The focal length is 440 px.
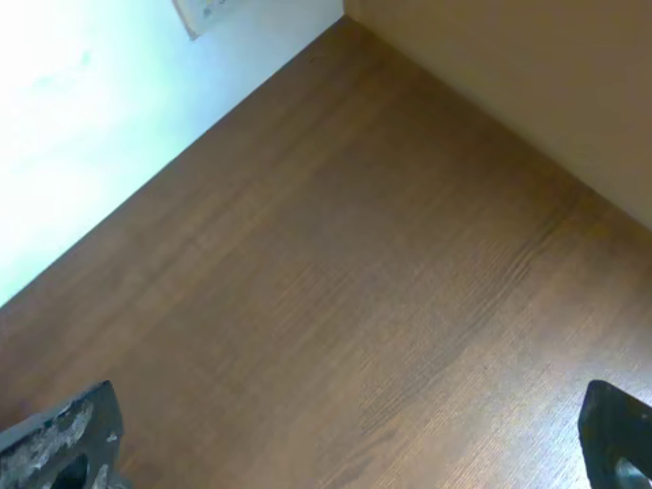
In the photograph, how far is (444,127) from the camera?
22.23 inches

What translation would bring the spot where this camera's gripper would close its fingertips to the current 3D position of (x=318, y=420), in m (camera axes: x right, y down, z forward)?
(-0.013, 0.149, 0.367)

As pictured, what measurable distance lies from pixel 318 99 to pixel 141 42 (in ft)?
0.76

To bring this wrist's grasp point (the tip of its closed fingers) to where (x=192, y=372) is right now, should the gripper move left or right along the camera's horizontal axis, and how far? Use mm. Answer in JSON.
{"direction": "left", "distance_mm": 151}

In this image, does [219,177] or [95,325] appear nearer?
[95,325]

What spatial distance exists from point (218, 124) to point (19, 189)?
9.39 inches

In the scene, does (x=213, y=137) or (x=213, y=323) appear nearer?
(x=213, y=323)

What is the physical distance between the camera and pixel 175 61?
480 mm

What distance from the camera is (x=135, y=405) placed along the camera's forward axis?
1.588 ft

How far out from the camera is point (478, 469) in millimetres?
431

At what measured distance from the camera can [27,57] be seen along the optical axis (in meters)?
0.37

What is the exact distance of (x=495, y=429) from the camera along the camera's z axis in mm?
442

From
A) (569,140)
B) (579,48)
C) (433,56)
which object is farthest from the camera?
(433,56)

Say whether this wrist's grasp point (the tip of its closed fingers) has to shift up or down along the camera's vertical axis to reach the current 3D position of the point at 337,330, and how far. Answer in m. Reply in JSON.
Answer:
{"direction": "down", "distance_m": 0.061}

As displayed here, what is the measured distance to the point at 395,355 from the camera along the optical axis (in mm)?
475

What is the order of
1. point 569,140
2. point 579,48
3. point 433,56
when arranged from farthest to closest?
point 433,56 → point 569,140 → point 579,48

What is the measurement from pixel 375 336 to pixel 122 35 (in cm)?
38.7

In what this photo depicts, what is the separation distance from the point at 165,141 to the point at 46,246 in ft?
0.59

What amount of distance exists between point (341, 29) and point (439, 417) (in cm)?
53.2

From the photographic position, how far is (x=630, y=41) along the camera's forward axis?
1.201ft

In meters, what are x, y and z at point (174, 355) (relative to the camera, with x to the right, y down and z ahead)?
(-0.166, 0.122, 0.498)

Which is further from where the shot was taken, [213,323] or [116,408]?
[213,323]

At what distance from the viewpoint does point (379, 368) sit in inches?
18.61

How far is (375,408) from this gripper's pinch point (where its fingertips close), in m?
0.39

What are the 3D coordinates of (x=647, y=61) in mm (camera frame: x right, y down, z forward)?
(284, -162, 368)

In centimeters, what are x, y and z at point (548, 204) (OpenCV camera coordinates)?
(27.0, -4.9, 51.7)

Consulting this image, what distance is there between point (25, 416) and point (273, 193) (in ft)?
1.19
